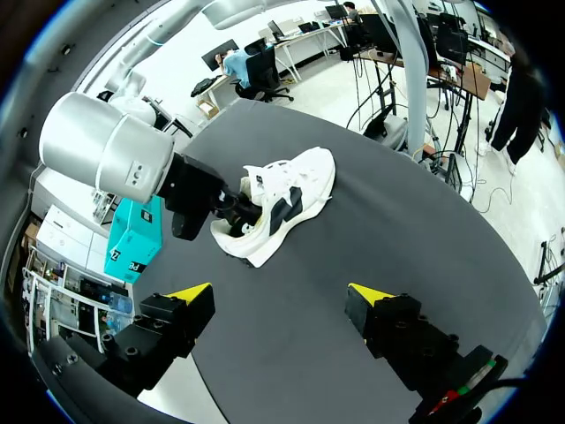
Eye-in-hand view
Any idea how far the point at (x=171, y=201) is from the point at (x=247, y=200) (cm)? About 13.2 cm
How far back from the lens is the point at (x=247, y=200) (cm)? About 30.9 cm
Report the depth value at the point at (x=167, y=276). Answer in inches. About 19.3 in
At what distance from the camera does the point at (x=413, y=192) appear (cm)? About 28.8 cm
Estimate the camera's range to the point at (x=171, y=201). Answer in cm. About 20.4 cm
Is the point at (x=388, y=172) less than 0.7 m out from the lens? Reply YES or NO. YES
